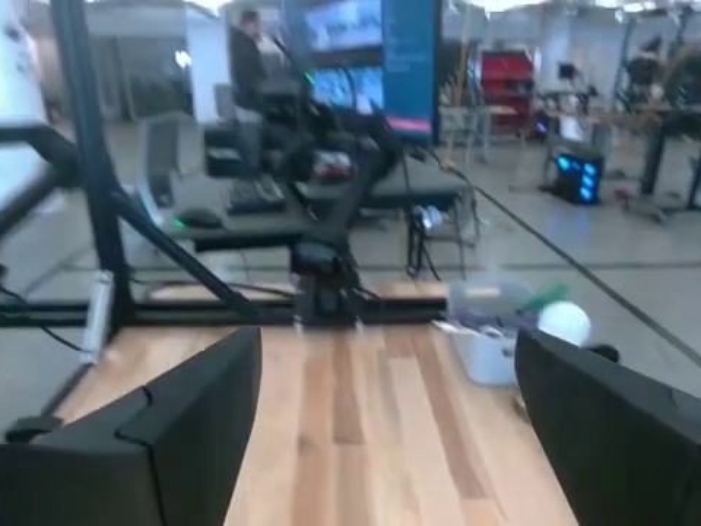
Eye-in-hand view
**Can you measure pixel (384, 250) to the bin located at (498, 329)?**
2.833 meters

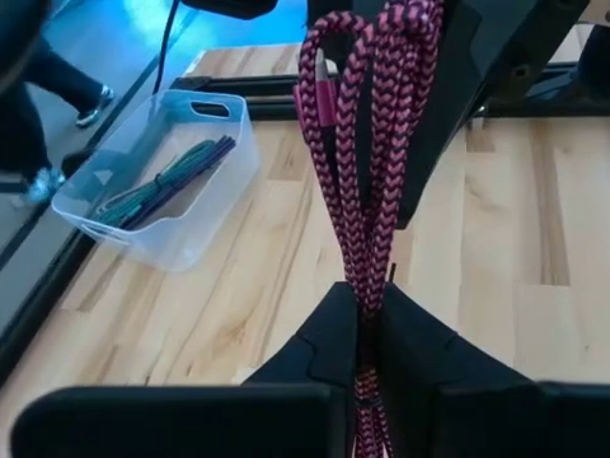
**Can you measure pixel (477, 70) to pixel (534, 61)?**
0.040 meters

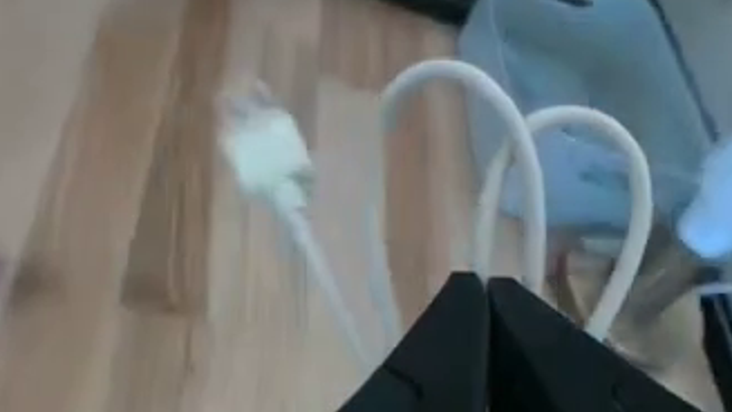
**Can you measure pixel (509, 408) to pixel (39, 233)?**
0.299 meters

